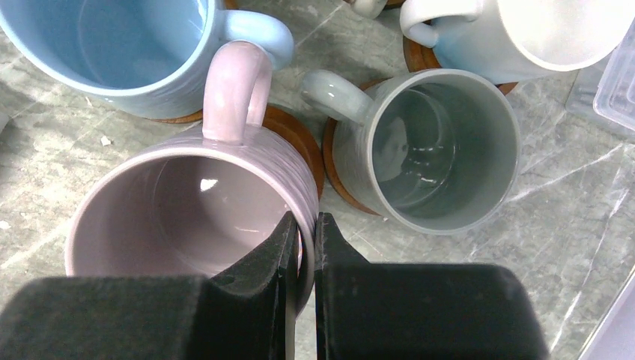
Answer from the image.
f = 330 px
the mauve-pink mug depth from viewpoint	17.6 centimetres.
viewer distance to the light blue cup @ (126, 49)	21.7 centimetres.
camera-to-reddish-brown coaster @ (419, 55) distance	25.3 centimetres.
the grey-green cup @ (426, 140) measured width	8.2 centimetres.
